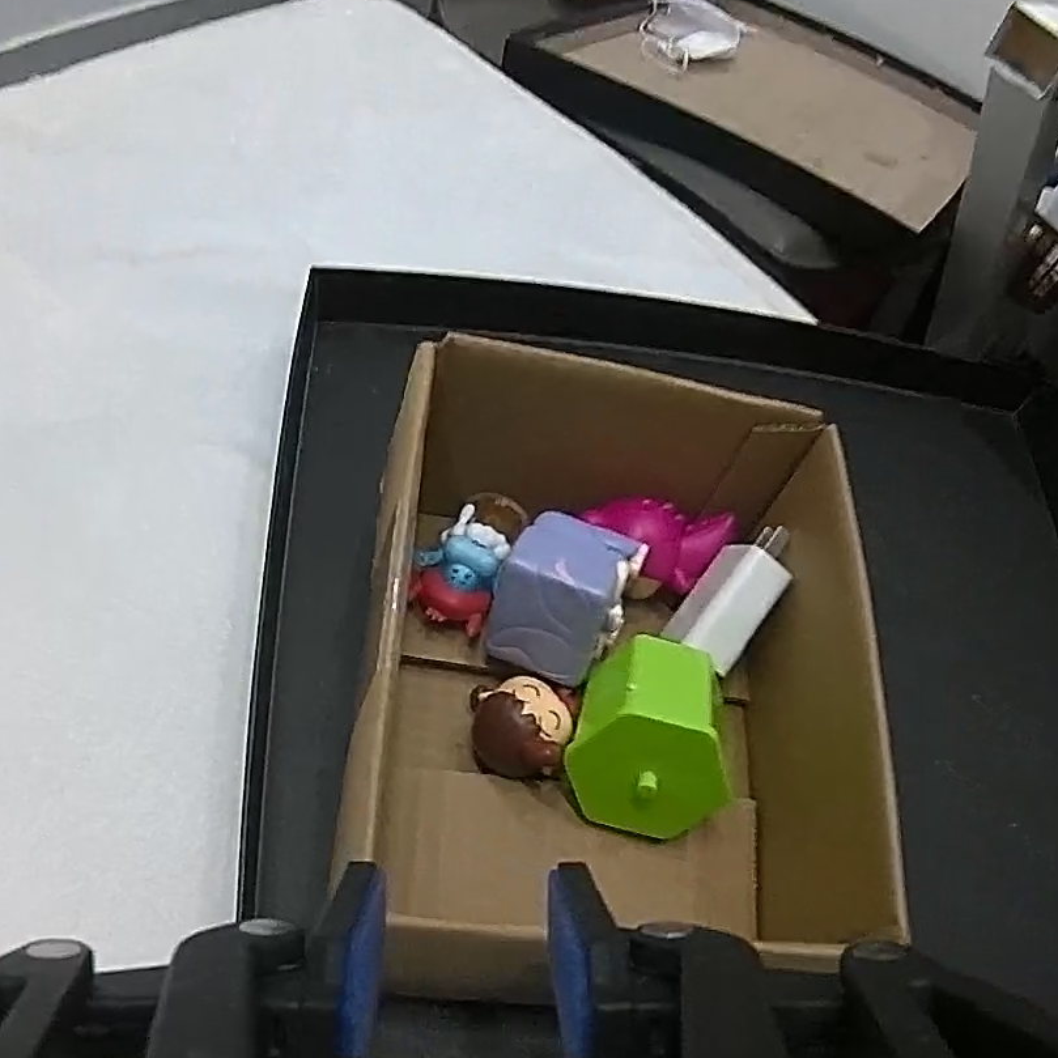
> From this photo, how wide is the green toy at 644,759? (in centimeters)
4.6 cm
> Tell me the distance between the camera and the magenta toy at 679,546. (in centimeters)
35.1 cm
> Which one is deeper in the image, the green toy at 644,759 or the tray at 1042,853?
The tray
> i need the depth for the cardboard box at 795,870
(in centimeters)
29.3 cm
